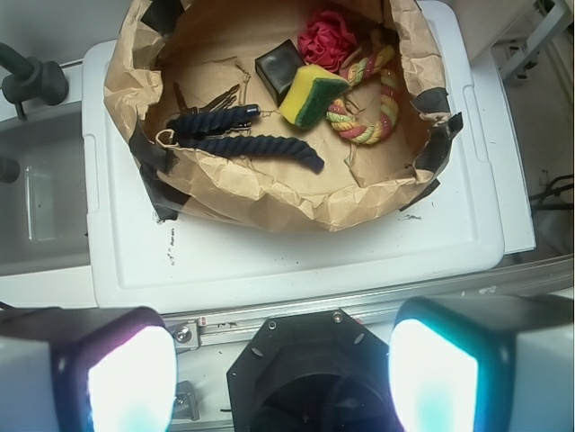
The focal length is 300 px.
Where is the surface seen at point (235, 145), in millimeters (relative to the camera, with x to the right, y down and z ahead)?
(-35, -71, 279)

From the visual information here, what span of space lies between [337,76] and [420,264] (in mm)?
199

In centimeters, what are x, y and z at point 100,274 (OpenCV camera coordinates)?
(-17.9, 5.5, 30.0)

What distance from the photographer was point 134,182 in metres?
0.30

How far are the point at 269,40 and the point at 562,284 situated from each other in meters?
0.41

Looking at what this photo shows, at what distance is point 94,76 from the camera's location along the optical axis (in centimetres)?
31.4

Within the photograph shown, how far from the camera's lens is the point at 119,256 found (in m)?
0.30

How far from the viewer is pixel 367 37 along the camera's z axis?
27.6cm

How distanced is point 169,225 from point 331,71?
0.22 meters

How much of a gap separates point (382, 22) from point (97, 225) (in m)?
0.35

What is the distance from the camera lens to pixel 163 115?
28.9 centimetres

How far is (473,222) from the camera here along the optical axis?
29.5 cm

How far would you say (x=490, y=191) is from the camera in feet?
0.97

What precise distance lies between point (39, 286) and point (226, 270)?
21.6 cm

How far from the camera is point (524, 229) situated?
29.3 centimetres

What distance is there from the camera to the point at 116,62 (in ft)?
0.69

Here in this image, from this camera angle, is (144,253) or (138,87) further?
(144,253)

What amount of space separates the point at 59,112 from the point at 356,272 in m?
0.37

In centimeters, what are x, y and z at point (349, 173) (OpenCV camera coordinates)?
(7.5, -4.7, 29.3)

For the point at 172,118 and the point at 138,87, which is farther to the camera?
the point at 172,118

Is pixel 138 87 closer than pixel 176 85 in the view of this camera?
Yes
